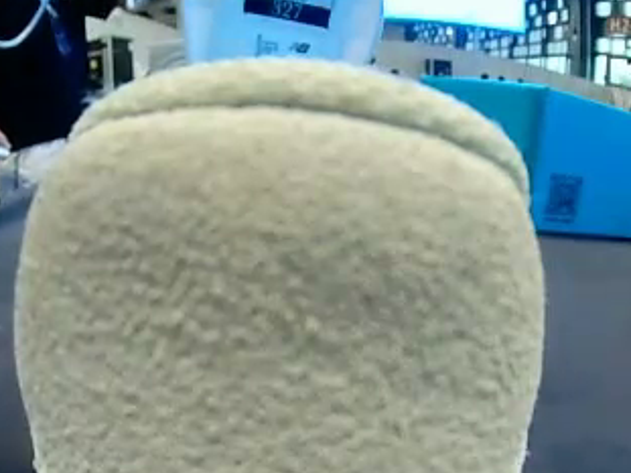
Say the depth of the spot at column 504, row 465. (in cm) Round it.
5cm

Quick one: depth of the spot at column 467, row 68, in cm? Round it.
556cm

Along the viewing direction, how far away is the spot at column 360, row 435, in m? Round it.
0.04m

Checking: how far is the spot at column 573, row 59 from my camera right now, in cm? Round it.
508cm

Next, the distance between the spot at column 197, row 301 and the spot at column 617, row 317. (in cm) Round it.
30cm

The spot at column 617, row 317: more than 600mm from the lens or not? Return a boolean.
false

